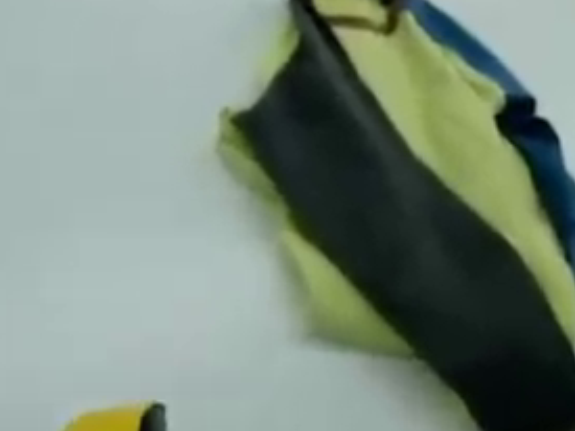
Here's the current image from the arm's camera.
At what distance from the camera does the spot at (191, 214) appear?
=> That's 0.268 metres.
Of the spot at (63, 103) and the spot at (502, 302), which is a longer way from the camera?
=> The farther one is the spot at (63, 103).
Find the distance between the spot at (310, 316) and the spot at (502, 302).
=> I'd say 0.114 metres.
